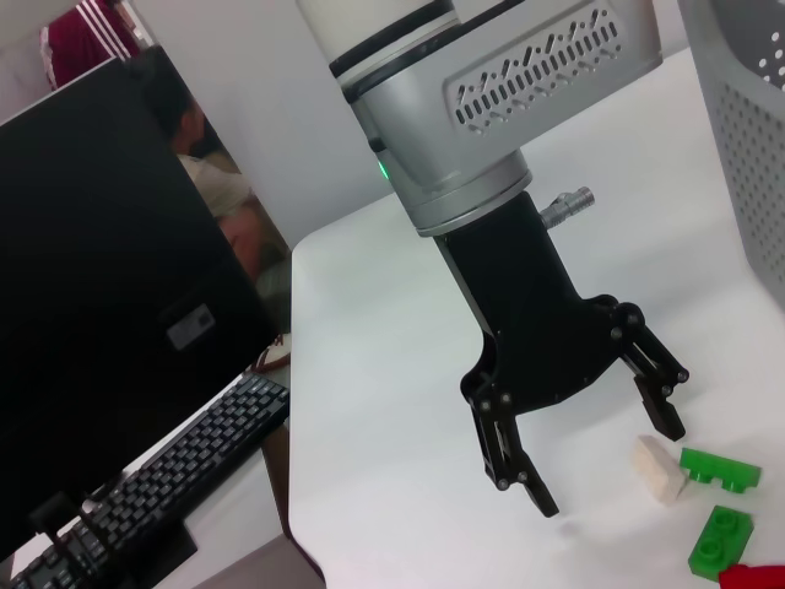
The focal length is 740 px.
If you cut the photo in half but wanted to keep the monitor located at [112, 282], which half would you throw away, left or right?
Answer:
right
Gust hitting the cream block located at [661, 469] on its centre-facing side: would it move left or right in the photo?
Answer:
right
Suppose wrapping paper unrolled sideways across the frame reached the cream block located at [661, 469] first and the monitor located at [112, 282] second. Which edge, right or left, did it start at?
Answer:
right
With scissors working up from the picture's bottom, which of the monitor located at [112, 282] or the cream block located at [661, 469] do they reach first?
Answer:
the cream block
